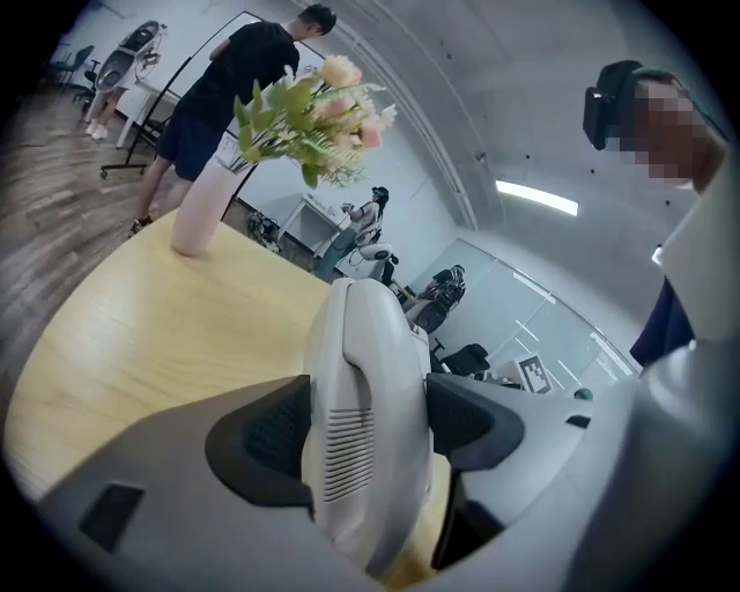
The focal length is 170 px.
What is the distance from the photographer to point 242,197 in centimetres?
218.5

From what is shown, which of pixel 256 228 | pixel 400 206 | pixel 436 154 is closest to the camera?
pixel 256 228

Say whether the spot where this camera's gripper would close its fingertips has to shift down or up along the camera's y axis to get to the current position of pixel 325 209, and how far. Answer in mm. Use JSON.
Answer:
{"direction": "up", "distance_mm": 1481}

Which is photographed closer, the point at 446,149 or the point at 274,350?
the point at 274,350

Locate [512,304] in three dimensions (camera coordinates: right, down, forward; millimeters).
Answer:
(2359, 201, 2426)

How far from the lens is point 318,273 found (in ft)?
7.615

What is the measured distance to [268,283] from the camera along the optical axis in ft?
1.021

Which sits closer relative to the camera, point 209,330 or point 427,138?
point 209,330

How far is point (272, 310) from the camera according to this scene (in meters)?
0.275

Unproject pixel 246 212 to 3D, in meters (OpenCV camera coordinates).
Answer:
(-1.913, -1.248, 2.233)

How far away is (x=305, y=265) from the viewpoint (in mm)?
2612

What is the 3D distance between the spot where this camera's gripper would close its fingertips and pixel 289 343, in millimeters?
200

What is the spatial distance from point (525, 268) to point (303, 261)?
3.799m

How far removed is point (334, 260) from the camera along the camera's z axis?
89.40 inches

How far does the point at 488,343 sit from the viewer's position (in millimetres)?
2431

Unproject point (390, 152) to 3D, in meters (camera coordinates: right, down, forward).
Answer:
(0.348, -2.486, 2.583)

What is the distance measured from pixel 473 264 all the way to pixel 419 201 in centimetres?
169.4

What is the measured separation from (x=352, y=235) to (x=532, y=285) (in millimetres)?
3011

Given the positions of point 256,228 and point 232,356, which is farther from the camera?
point 256,228

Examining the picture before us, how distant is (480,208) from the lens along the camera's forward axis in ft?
11.413

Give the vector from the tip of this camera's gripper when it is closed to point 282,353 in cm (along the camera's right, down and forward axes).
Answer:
(-13.7, 3.6, 12.4)

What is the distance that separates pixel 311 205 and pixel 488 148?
346.3 cm

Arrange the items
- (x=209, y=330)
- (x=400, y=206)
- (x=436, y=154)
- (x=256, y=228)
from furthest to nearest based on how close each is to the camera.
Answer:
1. (x=400, y=206)
2. (x=436, y=154)
3. (x=256, y=228)
4. (x=209, y=330)

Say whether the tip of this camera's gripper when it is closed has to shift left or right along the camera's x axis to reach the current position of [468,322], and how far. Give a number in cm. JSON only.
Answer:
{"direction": "right", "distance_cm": 171.7}

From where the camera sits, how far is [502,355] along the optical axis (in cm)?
221.1

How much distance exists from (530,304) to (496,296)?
581mm

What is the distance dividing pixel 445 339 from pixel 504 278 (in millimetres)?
1552
